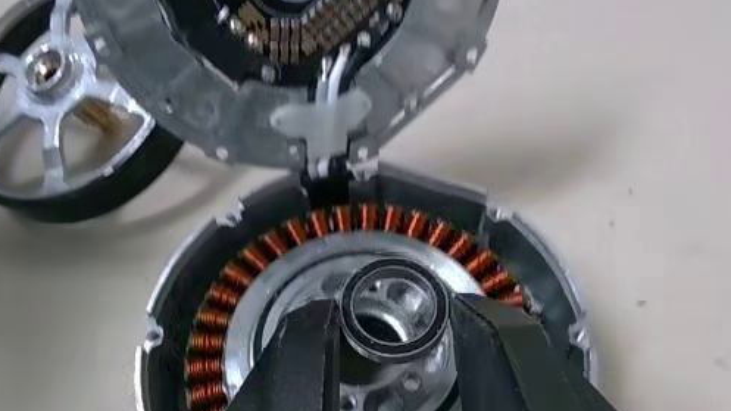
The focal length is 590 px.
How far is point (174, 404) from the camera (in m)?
0.13
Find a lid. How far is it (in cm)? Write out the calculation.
Position in the image: (283, 33)
Edge pixels: (87, 36), (484, 36)
Size in the image = 484 − 87 = 397 px
True size ≈ 8.8 cm
Distance from the camera = focal length × true size / size in the image = 590 × 8.8 / 397 = 13.1 cm
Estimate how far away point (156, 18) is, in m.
0.12
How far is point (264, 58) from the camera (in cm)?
12.9
